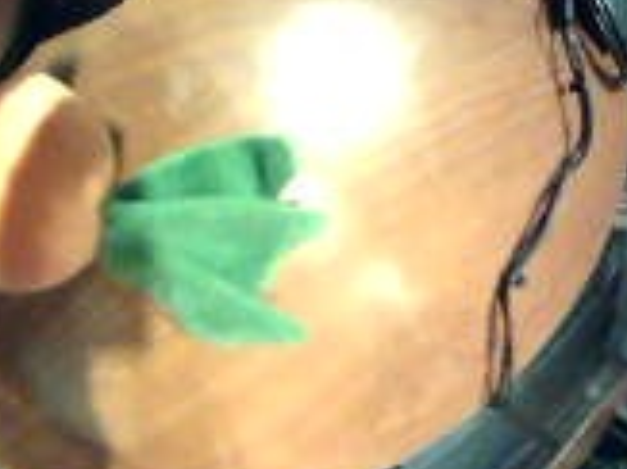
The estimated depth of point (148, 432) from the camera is 110 mm.
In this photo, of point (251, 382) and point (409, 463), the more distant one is point (409, 463).
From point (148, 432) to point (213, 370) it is 55 mm.
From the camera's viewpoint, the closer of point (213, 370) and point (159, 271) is point (159, 271).
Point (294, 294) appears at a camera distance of 117 mm.
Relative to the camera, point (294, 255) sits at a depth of 113 mm.
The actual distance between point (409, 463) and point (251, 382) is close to 2808 mm.
